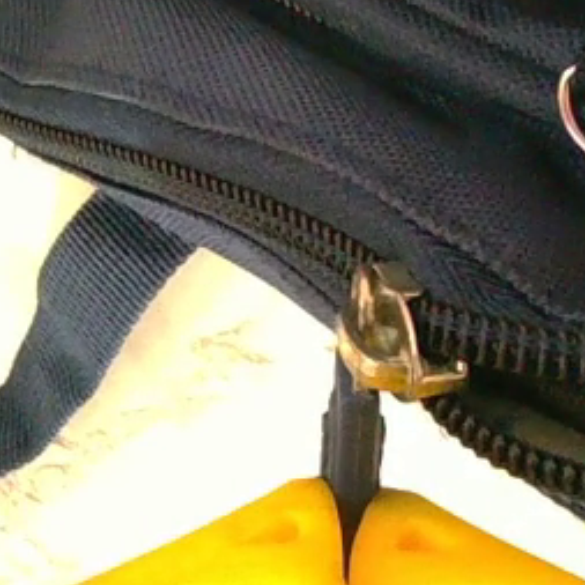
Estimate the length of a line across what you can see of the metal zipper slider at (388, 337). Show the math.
Real size ≈ 1.4 cm
Opposite edges: (354, 279), (424, 396)
Apparent size = √((424 − 354)² + (396 − 279)²) = 136 px
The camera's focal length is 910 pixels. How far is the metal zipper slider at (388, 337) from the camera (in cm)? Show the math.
Distance from the camera = focal length × real size / apparent size = 910 × 1.4 / 136 = 9.4 cm
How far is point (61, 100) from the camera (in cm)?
12.5
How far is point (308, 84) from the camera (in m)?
0.108
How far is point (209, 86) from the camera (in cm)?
11.2
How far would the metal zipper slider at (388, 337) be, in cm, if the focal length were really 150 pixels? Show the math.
Distance from the camera = focal length × real size / apparent size = 150 × 1.4 / 136 = 1.5 cm
